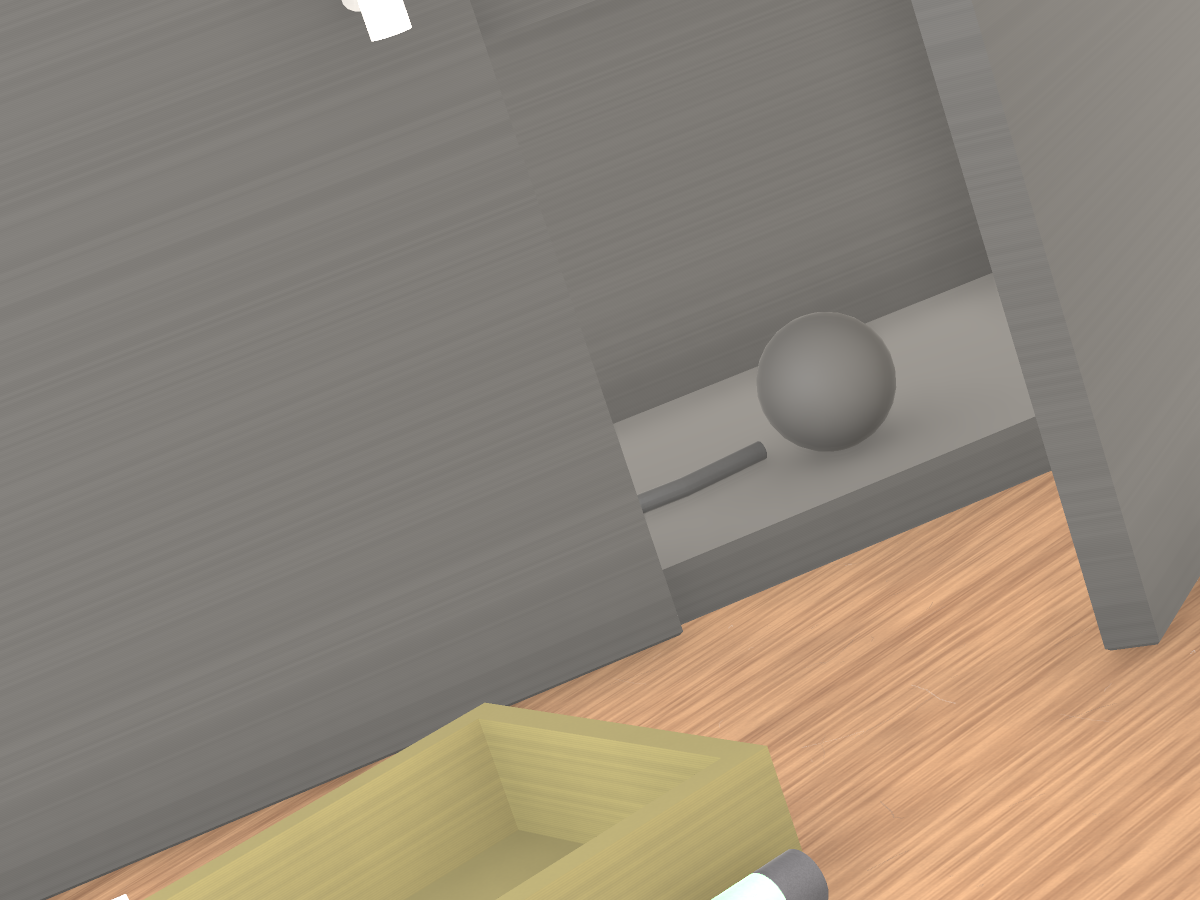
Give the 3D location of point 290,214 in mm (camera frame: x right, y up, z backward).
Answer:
(-82, 63, -761)

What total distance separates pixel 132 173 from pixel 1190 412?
28.1 cm

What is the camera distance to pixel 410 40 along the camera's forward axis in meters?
0.763

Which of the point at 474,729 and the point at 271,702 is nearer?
the point at 474,729

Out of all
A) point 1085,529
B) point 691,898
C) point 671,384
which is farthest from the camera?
point 671,384

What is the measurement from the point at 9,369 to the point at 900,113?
1.271ft

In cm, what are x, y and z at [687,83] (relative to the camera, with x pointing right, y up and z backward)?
(3.0, 12.7, -99.3)

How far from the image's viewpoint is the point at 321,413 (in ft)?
2.534

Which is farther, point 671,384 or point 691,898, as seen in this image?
point 671,384

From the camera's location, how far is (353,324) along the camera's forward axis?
2.529 ft

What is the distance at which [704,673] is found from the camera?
0.781 meters

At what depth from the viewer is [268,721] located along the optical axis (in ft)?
2.565

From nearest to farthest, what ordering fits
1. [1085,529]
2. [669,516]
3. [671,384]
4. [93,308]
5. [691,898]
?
[691,898] → [1085,529] → [93,308] → [669,516] → [671,384]

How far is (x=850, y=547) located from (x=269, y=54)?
225 mm

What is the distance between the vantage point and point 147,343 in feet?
2.481

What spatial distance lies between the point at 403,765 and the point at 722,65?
0.383 metres

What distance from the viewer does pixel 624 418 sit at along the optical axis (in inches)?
39.58

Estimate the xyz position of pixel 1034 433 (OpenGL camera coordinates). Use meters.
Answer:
(0.129, 0.005, -0.849)

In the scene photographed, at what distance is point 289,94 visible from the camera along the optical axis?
2.481 feet

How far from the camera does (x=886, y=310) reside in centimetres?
102.7

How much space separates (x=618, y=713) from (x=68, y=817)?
0.151 m

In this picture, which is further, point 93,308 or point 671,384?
point 671,384

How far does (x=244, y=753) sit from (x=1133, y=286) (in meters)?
0.270
